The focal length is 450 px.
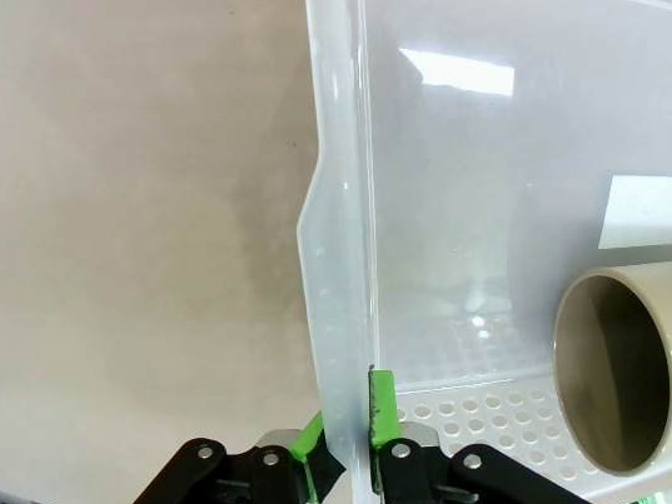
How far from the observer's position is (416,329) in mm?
203

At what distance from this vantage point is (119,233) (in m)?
0.178

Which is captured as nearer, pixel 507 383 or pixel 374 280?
pixel 374 280

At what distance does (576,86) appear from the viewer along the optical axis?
146 mm

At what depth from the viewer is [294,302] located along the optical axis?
194 millimetres

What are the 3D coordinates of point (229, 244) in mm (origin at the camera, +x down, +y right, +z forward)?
(-3, -43, 180)

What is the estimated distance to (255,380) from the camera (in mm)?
216

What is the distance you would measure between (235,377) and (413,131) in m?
0.143

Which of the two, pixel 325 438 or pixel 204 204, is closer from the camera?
pixel 325 438

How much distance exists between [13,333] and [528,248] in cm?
26.9

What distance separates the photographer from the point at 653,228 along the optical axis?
175 millimetres

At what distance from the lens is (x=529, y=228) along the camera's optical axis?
176 mm

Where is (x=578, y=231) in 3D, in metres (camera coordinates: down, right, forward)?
(-0.009, 0.105, 0.177)

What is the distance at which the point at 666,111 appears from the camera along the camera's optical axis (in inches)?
5.83

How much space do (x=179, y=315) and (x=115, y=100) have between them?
0.324 feet

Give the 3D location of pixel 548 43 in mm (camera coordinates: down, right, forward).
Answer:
(-76, 76, 139)

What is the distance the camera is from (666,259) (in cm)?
19.0

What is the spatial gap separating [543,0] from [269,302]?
0.163 meters

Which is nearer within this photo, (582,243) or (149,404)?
(582,243)

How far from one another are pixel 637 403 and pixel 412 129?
168 mm

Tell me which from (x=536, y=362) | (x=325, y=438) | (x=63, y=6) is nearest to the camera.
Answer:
(x=325, y=438)

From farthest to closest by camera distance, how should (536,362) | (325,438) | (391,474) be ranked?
(536,362), (325,438), (391,474)

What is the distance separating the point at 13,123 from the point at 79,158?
3.8 centimetres
